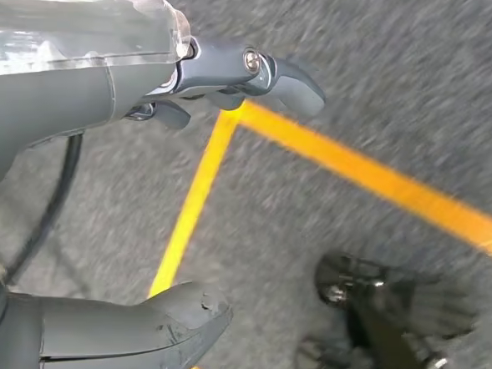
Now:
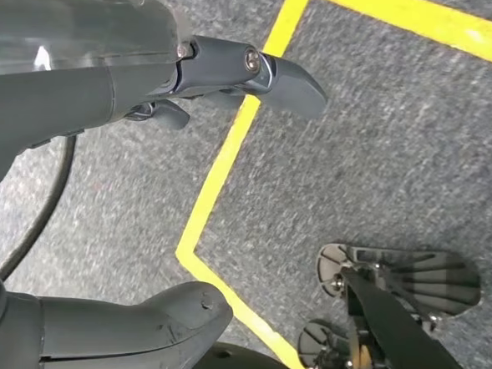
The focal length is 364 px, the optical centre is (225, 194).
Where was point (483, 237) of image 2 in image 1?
[472, 253]
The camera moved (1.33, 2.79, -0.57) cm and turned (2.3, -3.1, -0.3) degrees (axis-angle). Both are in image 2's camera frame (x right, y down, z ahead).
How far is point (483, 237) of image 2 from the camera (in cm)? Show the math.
Match in image 1: (472, 253)
Lens distortion: small
Corrected for the turn = (472, 253) rotated by (-2.3, 3.1, 0.3) degrees = (504, 272)
Shift in y = 272 − 237 = 35 px
Pixels from centre = 272 − 194 = 78 px
Depth = (focal length × move down − pixels from centre × move ahead) / shift = (364 × 2.79 − 78 × (-0.57)) / 35 = (1015.56 − (-44.46)) / 35 = 1060.02 / 35 = 30.3 cm
